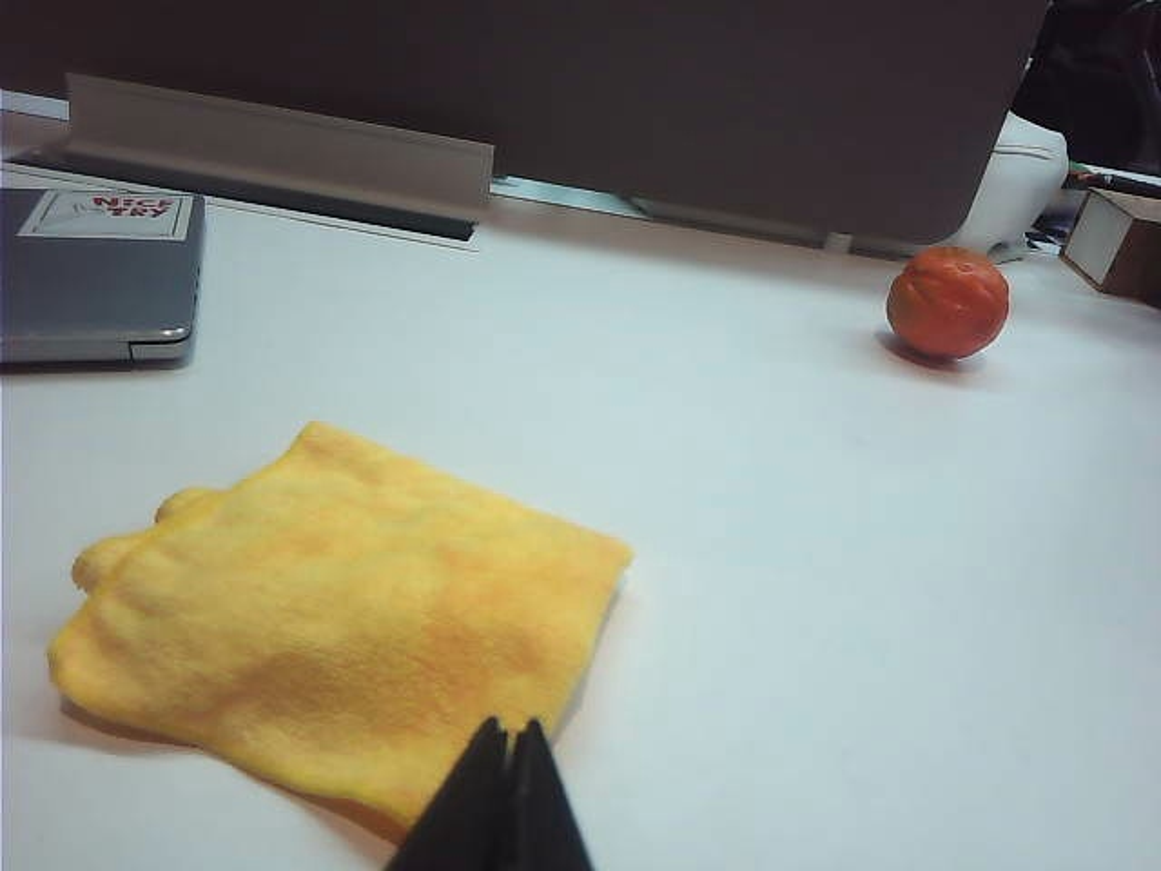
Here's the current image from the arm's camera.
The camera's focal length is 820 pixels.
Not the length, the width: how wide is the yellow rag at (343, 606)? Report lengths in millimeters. 163 mm.
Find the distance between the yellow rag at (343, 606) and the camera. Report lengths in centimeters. 26.4 cm.
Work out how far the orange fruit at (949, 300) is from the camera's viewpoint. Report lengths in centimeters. 54.1 cm.
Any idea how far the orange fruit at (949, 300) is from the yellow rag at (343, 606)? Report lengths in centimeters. 44.1 cm.
